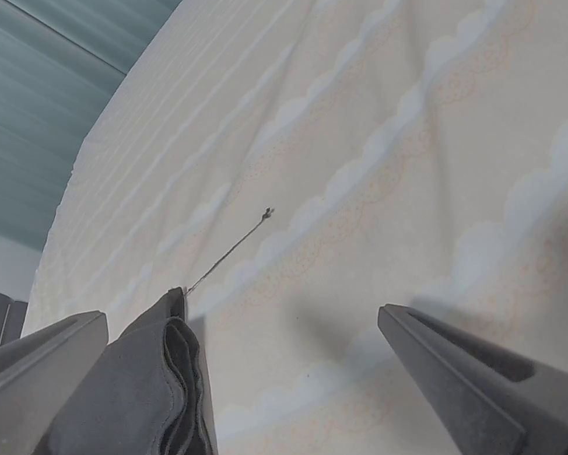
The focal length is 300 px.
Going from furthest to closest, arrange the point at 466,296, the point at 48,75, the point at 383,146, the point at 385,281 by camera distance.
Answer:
1. the point at 48,75
2. the point at 383,146
3. the point at 385,281
4. the point at 466,296

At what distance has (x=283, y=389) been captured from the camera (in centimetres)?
13.8

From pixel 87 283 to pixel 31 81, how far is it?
1.520 m

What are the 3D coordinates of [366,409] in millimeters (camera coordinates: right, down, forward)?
(33, 70, 111)

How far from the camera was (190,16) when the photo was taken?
625 mm

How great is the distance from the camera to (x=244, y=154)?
0.740 feet

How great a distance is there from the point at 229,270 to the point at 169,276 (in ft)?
0.240

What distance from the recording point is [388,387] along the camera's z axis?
10.9 centimetres

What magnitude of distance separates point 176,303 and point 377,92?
0.187 metres

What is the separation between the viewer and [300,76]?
211mm

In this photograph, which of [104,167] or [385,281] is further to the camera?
[104,167]

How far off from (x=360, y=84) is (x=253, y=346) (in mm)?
158

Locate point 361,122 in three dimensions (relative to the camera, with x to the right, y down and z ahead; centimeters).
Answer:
(4.4, -5.6, 15.9)

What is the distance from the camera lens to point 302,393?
0.131 metres

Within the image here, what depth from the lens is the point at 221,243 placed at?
207mm

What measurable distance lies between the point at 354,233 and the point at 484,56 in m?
0.105

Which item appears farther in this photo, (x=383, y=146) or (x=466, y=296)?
(x=383, y=146)

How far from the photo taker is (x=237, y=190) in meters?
0.215

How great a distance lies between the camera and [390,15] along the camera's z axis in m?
0.165

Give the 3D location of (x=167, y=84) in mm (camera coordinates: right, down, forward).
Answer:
(-209, -254, 478)

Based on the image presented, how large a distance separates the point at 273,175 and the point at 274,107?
61mm

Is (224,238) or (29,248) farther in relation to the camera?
(29,248)

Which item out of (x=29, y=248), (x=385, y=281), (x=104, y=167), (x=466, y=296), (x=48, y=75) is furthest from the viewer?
(x=29, y=248)
